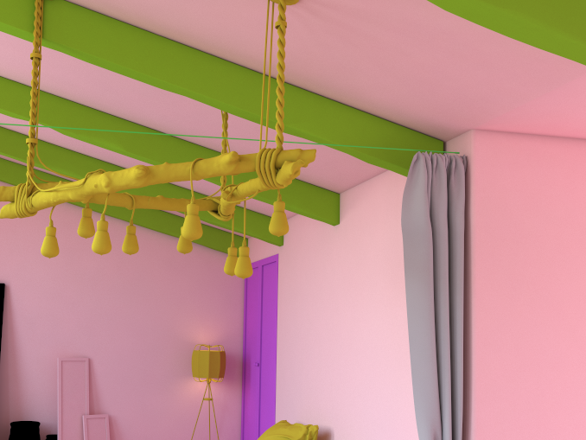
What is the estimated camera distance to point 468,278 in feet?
15.7

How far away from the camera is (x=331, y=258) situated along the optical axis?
7197 millimetres

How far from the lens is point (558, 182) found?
5.01 meters

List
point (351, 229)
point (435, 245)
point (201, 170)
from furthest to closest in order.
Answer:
point (351, 229), point (435, 245), point (201, 170)

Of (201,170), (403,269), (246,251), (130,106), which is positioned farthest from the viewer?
(130,106)

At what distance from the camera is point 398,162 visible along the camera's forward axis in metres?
5.07

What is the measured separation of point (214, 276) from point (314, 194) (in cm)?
373

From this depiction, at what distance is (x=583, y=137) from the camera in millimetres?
5076

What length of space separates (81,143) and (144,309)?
2.99 meters

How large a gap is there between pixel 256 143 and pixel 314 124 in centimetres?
142

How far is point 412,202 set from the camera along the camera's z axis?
4834 millimetres

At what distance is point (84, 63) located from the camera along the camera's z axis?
18.2 ft

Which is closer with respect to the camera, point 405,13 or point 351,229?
point 405,13

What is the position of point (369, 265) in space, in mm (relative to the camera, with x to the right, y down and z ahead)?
(622, 377, 6310)

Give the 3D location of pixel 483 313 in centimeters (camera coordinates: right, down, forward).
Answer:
(116, 57, 473)

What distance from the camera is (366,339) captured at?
628 cm

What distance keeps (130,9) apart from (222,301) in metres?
6.33

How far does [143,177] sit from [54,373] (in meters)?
6.70

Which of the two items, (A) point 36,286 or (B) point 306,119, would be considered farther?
(A) point 36,286

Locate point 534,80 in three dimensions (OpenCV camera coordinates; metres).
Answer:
(1.23, -0.71, 4.08)

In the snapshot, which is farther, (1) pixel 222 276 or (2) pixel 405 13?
(1) pixel 222 276

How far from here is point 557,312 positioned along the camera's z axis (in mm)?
4879

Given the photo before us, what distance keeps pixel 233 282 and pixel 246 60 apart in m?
6.00
